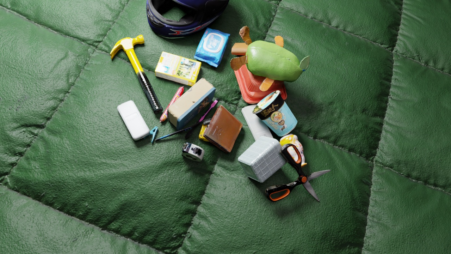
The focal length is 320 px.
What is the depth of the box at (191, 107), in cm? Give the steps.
Endpoints: (170, 123), (211, 84)
Real size ≈ 17.8 cm
Apparent size = sqrt((211 - 170)^2 + (123 - 84)^2) = 57 px
Distance from the camera = focal length * real size / apparent size = 320 * 17.8 / 57 = 99.9 cm
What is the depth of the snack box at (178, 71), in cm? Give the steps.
Endpoints: (157, 62), (198, 74)
Real size ≈ 14.4 cm
Apparent size = sqrt((198 - 157)^2 + (74 - 62)^2) = 43 px
Distance from the camera = focal length * real size / apparent size = 320 * 14.4 / 43 = 107.2 cm
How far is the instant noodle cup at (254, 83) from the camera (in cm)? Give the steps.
Endpoints: (238, 84), (284, 84)
Real size ≈ 15.8 cm
Apparent size = 284 - 238 = 46 px
Distance from the camera = focal length * real size / apparent size = 320 * 15.8 / 46 = 109.9 cm
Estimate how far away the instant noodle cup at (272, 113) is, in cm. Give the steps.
Endpoints: (263, 98), (292, 130)
Real size ≈ 13.8 cm
Apparent size = sqrt((292 - 263)^2 + (130 - 98)^2) = 43 px
Distance from the camera = focal length * real size / apparent size = 320 * 13.8 / 43 = 102.7 cm
